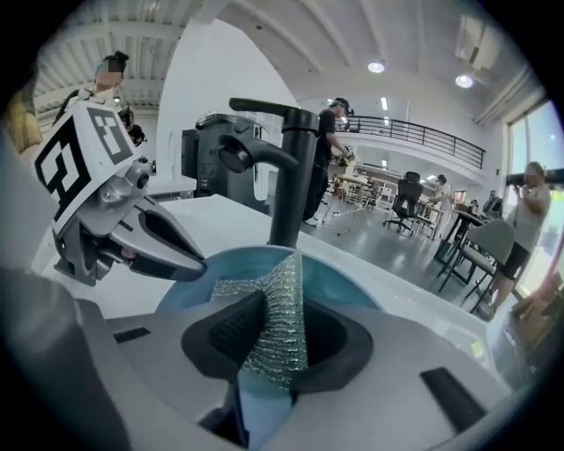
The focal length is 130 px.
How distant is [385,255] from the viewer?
1.155 metres

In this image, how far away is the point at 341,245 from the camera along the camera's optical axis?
4.058 feet

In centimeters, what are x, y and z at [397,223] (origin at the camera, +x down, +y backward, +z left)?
(-10.3, -210.2, -233.1)

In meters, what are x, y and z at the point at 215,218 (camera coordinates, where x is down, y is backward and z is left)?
(-0.021, -0.266, 0.137)

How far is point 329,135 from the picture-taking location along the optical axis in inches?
43.24

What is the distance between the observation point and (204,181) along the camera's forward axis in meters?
1.057

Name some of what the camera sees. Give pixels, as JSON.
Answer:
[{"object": "silvery green mesh scrubber", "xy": [283, 273]}]

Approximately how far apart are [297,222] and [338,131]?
243.68 inches

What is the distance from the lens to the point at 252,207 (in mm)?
1298

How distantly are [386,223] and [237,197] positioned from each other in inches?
116.74

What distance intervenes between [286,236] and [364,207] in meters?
4.651

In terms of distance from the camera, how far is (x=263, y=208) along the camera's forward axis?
1.420 metres

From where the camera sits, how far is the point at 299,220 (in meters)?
0.159

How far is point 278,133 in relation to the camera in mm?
2340

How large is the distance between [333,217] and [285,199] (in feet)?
7.099

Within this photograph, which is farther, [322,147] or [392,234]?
[392,234]

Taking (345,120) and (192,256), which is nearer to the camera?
(192,256)

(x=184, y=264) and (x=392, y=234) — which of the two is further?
(x=392, y=234)
